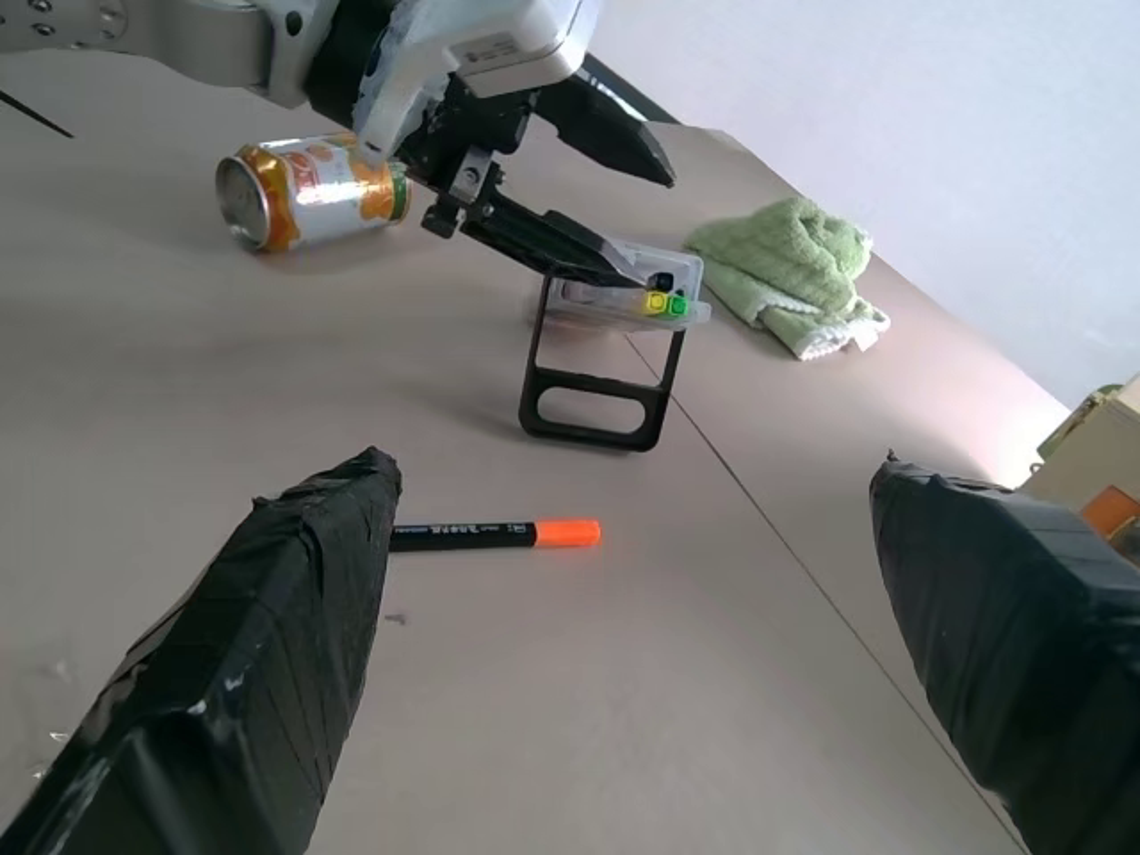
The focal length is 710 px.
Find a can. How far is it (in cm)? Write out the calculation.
Position in the image: (291, 195)
Edges: (303, 140), (323, 239)
Size in pixels = √((323 - 303)² + (239 - 140)²) = 101 px
Physical size ≈ 5.5 cm
Distance = focal length × physical size / size in pixels = 710 × 5.5 / 101 = 38.7 cm
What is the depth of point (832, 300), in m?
0.515
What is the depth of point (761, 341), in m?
0.502
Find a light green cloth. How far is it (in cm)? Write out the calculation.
Position in the image: (786, 266)
Edges: (767, 207), (814, 357)
Size in pixels = √((814 - 767)² + (357 - 207)²) = 157 px
Physical size ≈ 11.4 cm
Distance = focal length × physical size / size in pixels = 710 × 11.4 / 157 = 51.6 cm
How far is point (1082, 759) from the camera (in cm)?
6.0
